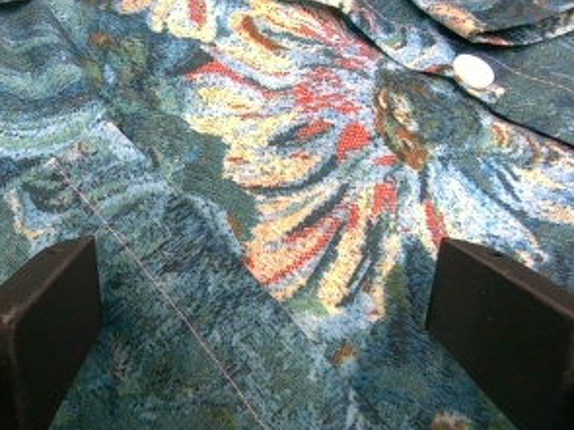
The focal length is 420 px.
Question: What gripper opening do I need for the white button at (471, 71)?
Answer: 11 millimeters

